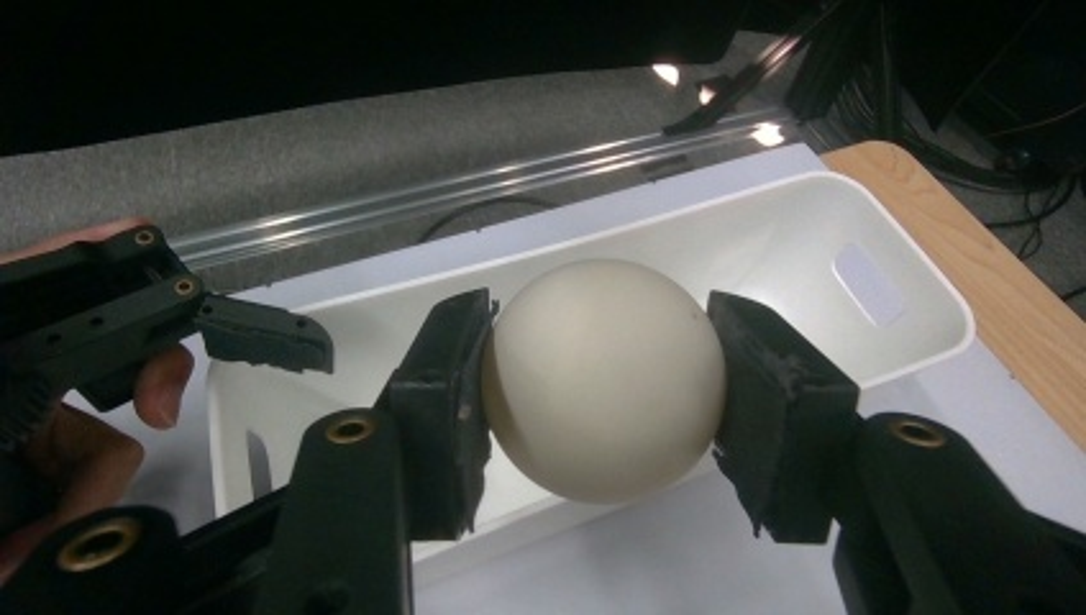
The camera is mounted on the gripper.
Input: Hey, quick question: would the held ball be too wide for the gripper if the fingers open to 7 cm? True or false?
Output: False.
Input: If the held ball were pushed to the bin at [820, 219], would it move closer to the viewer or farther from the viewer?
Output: Farther.
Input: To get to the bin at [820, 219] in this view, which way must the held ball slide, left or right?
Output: Right.
